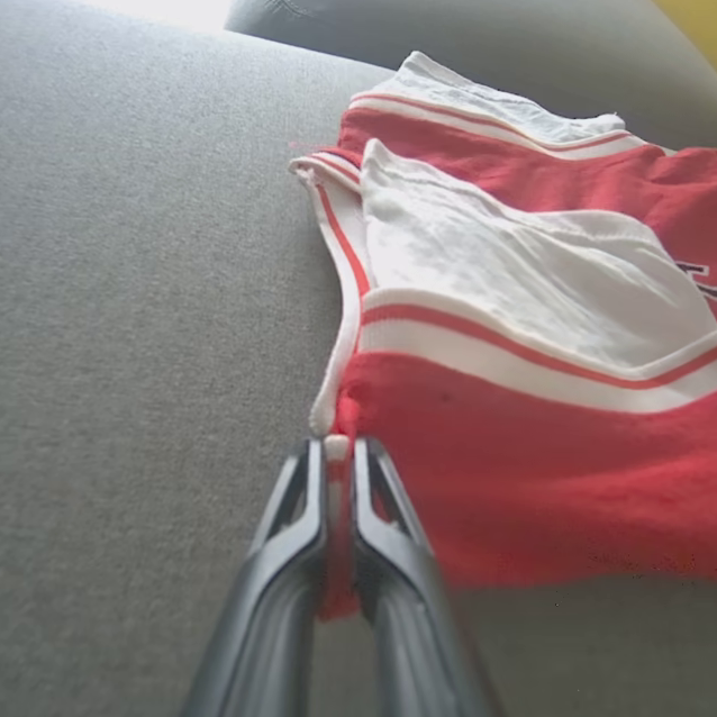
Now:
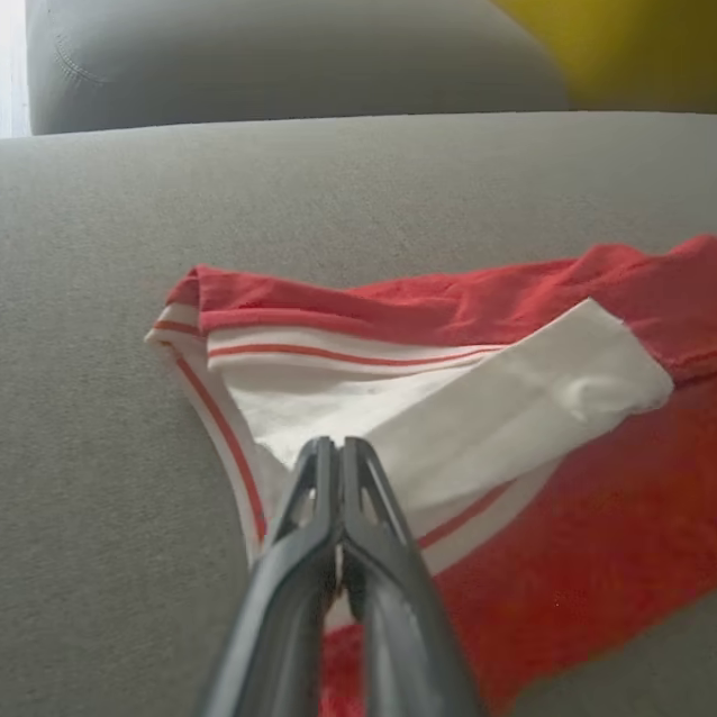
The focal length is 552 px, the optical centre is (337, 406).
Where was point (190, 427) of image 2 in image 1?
[292, 319]
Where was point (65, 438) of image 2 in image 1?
[155, 282]
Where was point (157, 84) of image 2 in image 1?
[352, 33]
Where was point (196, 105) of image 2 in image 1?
[382, 63]
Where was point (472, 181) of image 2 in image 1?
hidden
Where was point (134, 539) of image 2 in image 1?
[190, 408]
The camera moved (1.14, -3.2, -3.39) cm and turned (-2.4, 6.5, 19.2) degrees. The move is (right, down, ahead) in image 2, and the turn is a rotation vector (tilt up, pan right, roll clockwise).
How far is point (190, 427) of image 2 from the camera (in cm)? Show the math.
Same point in image 1: (292, 319)
Lens distortion: small
Without the rotation = (292, 319) rotated by (2.4, -6.5, -19.2) degrees = (198, 324)
Disparity in y = 324 - 427 = -103 px
Pixels from centre = 324 - 406 = -82 px
Depth = (focal length * move down - pixels from centre * move ahead) / disparity = (552 * (-3.2) - (-82) * (-3.39)) / (-103) = (-1766.4 - 277.98) / (-103) = -2044.38 / (-103) = 19.8 cm
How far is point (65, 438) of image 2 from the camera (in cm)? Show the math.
Same point in image 1: (155, 282)
Lens distortion: small
Without the rotation = (155, 282) rotated by (2.4, -6.5, -19.2) degrees = (45, 333)
Disparity in y = 333 - 438 = -105 px
Pixels from centre = 333 - 406 = -73 px
Depth = (focal length * move down - pixels from centre * move ahead) / disparity = (552 * (-3.2) - (-73) * (-3.39)) / (-105) = (-1766.4 - 247.47) / (-105) = -2013.87 / (-105) = 19.2 cm
